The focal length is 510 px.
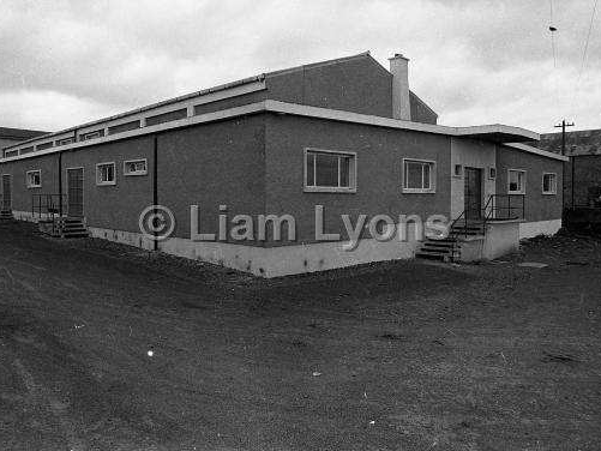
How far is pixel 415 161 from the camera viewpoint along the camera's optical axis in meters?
15.7

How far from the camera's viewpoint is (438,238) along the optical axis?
16303 millimetres

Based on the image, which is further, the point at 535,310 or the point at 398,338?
the point at 535,310

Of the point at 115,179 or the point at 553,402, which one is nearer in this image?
the point at 553,402

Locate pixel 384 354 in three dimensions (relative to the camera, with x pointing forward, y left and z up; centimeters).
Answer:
(636, -105, -162)

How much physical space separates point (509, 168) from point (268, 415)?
1844 centimetres

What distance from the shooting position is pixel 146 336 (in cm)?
691

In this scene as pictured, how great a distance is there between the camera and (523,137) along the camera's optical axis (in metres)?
18.1

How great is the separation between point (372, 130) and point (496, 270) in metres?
5.17

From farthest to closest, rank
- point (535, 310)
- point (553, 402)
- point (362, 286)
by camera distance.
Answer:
point (362, 286)
point (535, 310)
point (553, 402)

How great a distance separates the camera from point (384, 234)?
14.6 metres

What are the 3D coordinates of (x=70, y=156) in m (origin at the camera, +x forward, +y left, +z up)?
(20.78, 9.49, 2.84)

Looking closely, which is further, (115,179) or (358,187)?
(115,179)

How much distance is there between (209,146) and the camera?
13426 mm

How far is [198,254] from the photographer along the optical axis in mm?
13845

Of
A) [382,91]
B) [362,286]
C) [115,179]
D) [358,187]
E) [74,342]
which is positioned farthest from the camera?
[382,91]

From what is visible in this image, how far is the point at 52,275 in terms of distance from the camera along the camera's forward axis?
37.0 feet

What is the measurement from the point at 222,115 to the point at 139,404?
363 inches

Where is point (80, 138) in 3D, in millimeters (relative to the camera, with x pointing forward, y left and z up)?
(28336, 12334, 4889)

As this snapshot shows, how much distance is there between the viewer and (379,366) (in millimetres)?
5883

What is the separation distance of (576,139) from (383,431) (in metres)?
53.4

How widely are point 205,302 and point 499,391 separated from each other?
5.62 metres

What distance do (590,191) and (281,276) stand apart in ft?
143
